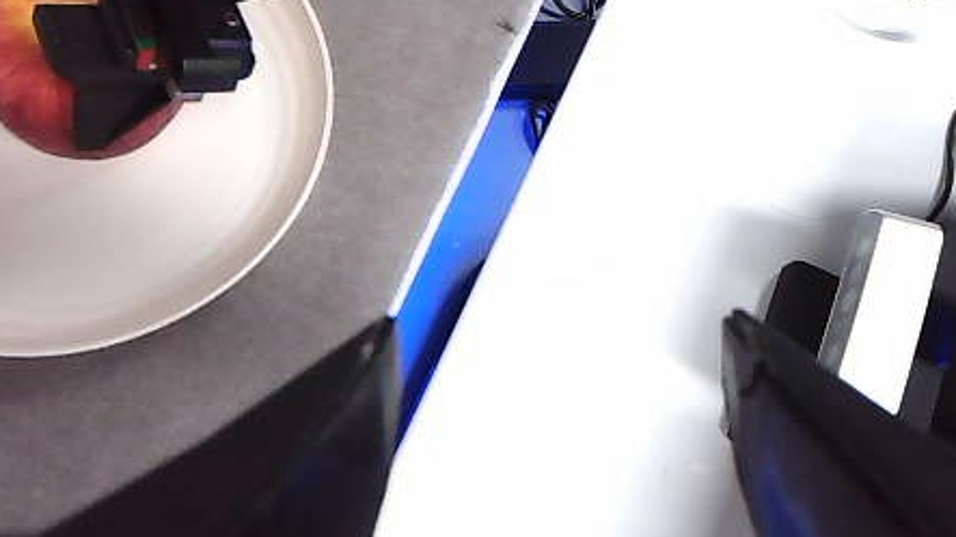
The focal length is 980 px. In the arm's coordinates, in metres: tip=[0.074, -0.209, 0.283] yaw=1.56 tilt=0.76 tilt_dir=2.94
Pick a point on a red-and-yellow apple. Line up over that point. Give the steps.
Red-and-yellow apple: pixel (31, 98)
Spot straight below the gripper: (442, 483)
Offset right in the image ≈ -0.154 m
Offset up in the image ≈ 0.127 m
Image right, in the arm's axes = (cos(yaw), sin(yaw)) = (cos(1.56), sin(1.56)) = (0.011, 1.000)
Image up, in the arm's axes = (-sin(yaw), cos(yaw)) = (-1.000, 0.011)
Move = offset right × image right + offset up × image up = -0.154 × (0.011, 1.000) + 0.127 × (-1.000, 0.011) = (-0.129, -0.153) m
New position = tip + move = (0.074, -0.209) + (-0.129, -0.153) = (-0.055, -0.362) m
Length of the move = √((-0.129)² + (-0.153)²) = 0.200 m
Already lined up (within 0.02 m)? 0.200 ≥ 0.02, so no
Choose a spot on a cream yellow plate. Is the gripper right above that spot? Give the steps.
Cream yellow plate: pixel (1, 249)
Spot straight below the gripper: (442, 483)
Offset right in the image ≈ -0.172 m
Offset up in the image ≈ 0.085 m
Image right, in the arm's axes = (cos(yaw), sin(yaw)) = (cos(1.56), sin(1.56)) = (0.011, 1.000)
Image up, in the arm's axes = (-sin(yaw), cos(yaw)) = (-1.000, 0.011)
Move = offset right × image right + offset up × image up = -0.172 × (0.011, 1.000) + 0.085 × (-1.000, 0.011) = (-0.087, -0.171) m
New position = tip + move = (0.074, -0.209) + (-0.087, -0.171) = (-0.013, -0.380) m
Length of the move = √((-0.087)² + (-0.171)²) = 0.192 m
Lined up (within 0.02 m)? 0.192 ≥ 0.02, so no
